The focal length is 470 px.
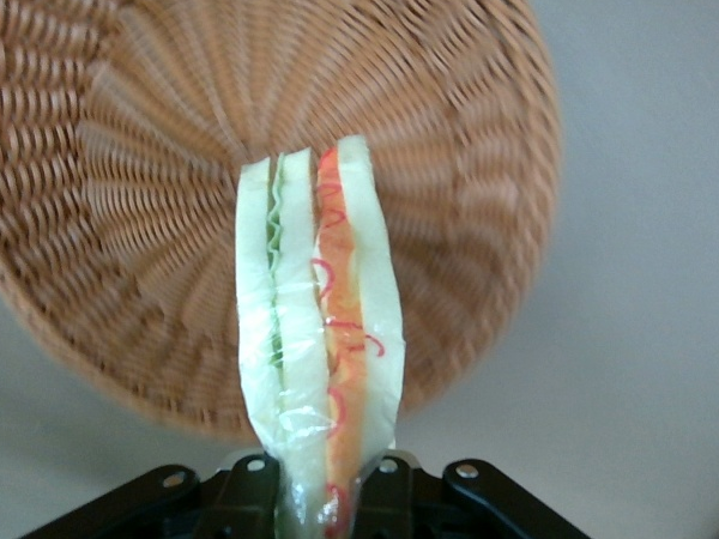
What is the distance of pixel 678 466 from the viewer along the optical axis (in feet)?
1.03

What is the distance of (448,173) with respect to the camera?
25.3 cm

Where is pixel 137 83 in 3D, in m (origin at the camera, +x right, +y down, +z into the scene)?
(-0.120, -0.100, 0.251)

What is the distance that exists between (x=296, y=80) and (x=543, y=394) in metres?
0.25

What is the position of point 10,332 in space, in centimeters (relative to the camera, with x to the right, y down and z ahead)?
(-24.1, 4.3, 31.7)

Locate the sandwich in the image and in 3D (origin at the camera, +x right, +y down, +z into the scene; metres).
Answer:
[320,345], at (-0.011, 0.021, 0.129)

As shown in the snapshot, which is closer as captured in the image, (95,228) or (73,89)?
(73,89)

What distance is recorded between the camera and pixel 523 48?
7.75 inches

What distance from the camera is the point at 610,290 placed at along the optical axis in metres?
0.28

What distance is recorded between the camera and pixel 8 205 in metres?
0.24

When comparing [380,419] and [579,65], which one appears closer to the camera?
[380,419]

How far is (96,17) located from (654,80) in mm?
291

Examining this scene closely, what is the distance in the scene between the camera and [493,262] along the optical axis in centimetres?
23.7

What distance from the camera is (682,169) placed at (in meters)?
0.26

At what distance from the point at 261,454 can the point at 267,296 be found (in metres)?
0.04

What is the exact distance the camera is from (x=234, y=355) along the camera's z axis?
29.0 cm

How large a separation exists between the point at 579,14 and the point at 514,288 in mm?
144
